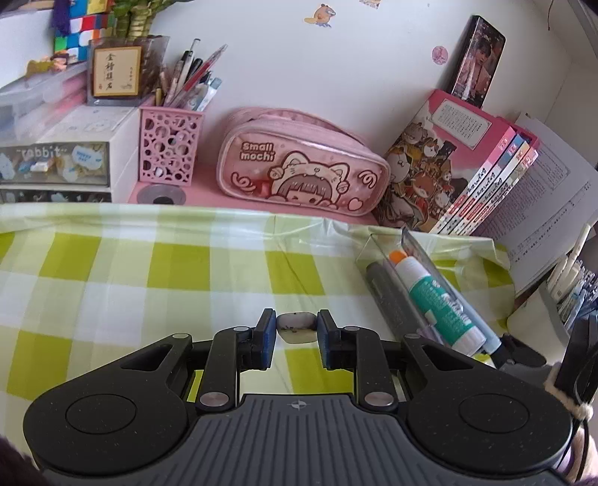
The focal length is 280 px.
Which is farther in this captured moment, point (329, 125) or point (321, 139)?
point (329, 125)

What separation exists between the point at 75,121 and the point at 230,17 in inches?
8.30

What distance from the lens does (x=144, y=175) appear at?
29.6 centimetres

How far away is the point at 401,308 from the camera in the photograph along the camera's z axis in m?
0.26

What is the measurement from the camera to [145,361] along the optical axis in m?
0.07

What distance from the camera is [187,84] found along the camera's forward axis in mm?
241

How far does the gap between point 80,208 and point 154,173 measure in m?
0.13

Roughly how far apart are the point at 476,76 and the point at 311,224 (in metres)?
0.36

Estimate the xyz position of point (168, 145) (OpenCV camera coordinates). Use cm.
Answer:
(-14.8, -12.2, 27.7)

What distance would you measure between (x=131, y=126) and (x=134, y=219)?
0.314ft

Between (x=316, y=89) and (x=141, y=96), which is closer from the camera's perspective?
(x=141, y=96)

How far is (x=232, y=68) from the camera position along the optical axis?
0.941ft

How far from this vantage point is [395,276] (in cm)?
26.3

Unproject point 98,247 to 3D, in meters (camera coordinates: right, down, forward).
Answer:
(-0.188, -0.005, 0.214)

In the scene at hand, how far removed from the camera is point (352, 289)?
28.9 cm

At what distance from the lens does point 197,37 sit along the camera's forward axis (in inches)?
9.69

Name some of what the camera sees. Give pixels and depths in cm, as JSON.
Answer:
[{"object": "green-and-white checked cloth", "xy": [150, 283], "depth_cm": 21.2}]
